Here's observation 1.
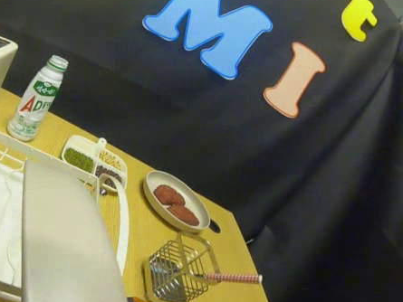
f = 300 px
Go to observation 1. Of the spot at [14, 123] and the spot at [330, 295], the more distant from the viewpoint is the spot at [330, 295].
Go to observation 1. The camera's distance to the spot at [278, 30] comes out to 94.6 centimetres.
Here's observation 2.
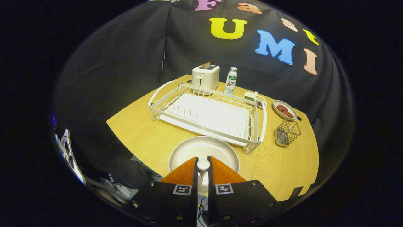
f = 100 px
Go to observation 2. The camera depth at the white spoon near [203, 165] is 11.1 centimetres.
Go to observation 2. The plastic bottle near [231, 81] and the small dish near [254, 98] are 19.7 centimetres apart.
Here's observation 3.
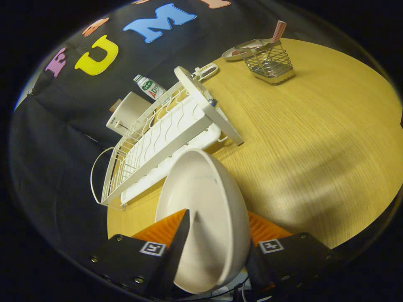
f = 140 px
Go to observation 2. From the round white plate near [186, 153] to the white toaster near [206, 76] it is 41.1 centimetres.
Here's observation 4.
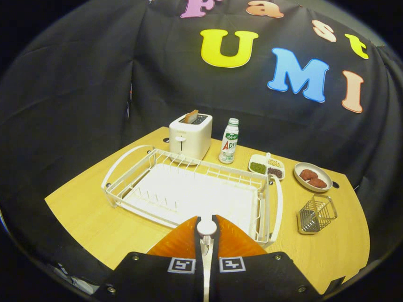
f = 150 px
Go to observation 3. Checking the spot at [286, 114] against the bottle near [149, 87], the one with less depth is the spot at [286, 114].
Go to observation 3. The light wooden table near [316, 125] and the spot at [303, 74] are 15.9 centimetres apart.
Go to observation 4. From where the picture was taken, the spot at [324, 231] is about 26.6 centimetres away.
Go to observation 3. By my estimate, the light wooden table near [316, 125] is 12.7 centimetres from the camera.
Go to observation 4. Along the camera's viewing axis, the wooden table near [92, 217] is 29.7 centimetres out.
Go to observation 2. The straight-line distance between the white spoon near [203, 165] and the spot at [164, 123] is 31.7 centimetres.
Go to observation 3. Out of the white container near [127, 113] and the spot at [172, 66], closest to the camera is the white container near [127, 113].
